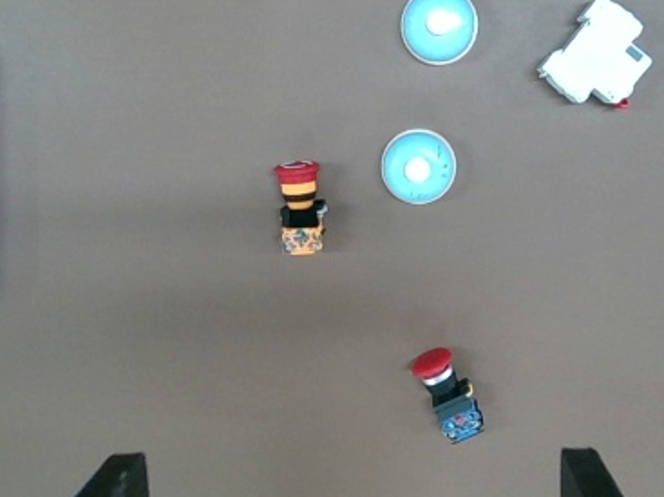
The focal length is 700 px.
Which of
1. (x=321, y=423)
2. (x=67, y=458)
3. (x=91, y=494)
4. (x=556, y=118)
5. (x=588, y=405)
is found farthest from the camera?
(x=67, y=458)

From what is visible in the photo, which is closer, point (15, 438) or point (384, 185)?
point (384, 185)

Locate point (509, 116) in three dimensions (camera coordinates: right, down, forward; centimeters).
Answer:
(15.1, -11.3, 58.2)

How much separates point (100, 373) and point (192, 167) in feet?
0.713

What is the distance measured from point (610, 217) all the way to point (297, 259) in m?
0.278

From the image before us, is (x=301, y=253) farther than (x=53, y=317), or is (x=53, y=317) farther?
(x=53, y=317)

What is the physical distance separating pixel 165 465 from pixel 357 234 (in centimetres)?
29.3

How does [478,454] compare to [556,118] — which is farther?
[478,454]

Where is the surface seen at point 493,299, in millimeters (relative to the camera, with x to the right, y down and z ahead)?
(144, 45, 616)

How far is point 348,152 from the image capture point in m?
0.609

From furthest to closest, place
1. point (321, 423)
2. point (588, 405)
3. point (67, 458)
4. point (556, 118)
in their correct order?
1. point (67, 458)
2. point (321, 423)
3. point (588, 405)
4. point (556, 118)

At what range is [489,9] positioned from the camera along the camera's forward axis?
56.6 cm

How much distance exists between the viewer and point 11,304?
2.244 ft

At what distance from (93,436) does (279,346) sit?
20.6 cm

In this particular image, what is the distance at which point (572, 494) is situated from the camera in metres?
0.138

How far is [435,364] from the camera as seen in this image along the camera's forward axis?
612 mm

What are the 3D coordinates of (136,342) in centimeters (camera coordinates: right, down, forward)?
(-17.9, 8.6, 67.4)

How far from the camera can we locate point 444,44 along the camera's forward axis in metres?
0.548

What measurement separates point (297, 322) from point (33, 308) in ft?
0.815

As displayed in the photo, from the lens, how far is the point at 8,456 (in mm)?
719

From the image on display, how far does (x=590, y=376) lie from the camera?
2.028 feet

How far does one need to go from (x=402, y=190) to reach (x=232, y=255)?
0.171 metres

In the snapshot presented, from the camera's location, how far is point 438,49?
21.76 inches
